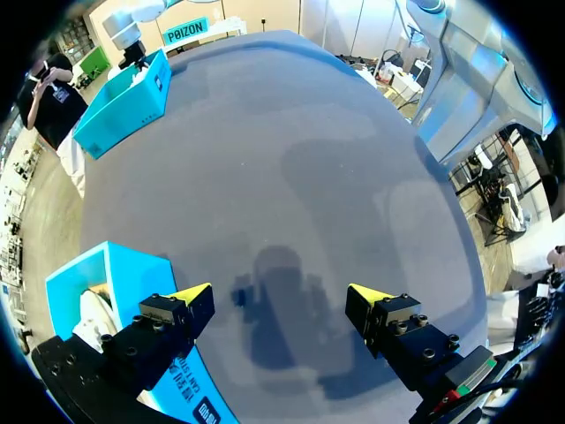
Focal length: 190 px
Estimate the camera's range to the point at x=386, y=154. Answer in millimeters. 344 millimeters
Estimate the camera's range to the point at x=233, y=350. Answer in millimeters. 226 millimeters
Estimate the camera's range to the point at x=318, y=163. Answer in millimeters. 331 millimeters
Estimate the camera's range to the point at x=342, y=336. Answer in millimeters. 234 millimeters
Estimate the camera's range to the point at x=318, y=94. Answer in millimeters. 408 millimeters
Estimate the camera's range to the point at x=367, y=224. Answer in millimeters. 293 millimeters
